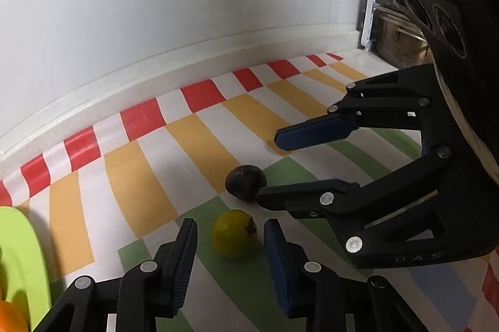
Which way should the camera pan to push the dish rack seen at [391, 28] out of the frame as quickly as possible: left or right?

Left

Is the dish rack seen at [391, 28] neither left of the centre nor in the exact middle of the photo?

Yes

